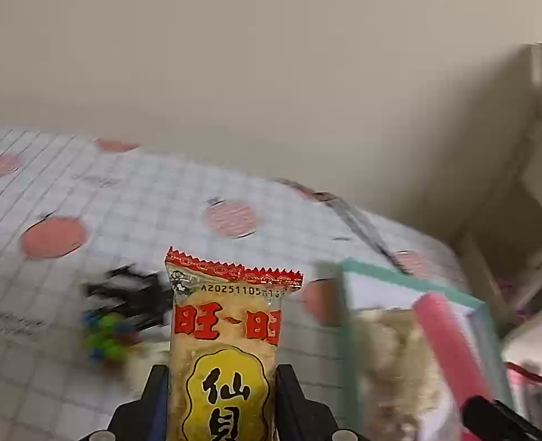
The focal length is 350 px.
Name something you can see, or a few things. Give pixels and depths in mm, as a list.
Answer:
- green-rimmed tray (349, 327): 293 mm
- pink hair roller clip (451, 343): 180 mm

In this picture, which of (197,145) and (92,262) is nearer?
(92,262)

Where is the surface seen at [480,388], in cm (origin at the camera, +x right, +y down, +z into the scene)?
(12.4, 8.6, 15.3)

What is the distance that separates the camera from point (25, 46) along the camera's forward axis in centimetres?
40.9

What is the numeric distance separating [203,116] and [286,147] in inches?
5.41

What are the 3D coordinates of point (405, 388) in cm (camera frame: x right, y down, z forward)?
(11.9, 13.3, 25.0)

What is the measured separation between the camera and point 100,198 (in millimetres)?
357

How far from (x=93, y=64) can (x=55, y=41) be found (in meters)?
0.08

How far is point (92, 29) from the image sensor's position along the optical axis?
41.4 cm

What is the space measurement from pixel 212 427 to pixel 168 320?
0.18m

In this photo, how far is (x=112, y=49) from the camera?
0.44 m

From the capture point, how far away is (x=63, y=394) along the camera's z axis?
0.19 meters

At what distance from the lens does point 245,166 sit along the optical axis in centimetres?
56.3

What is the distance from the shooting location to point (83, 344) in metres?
0.22

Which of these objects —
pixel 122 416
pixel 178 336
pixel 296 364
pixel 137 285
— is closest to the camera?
pixel 122 416

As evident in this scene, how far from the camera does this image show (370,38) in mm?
437

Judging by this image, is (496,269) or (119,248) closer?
(119,248)

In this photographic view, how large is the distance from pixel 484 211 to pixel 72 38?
0.76 m
